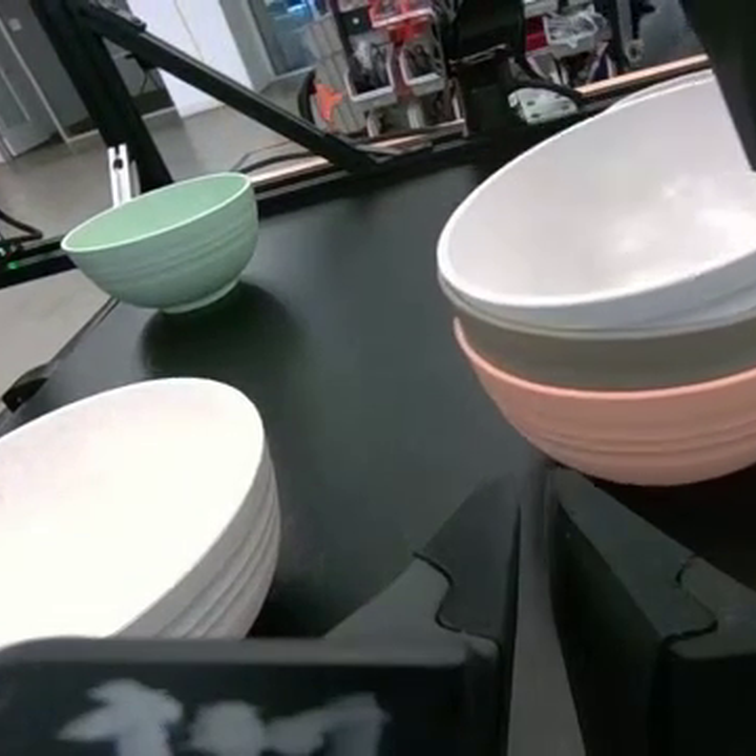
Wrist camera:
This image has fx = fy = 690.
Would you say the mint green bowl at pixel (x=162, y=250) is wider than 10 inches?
No.
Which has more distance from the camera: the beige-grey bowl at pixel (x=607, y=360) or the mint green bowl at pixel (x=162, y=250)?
The mint green bowl.
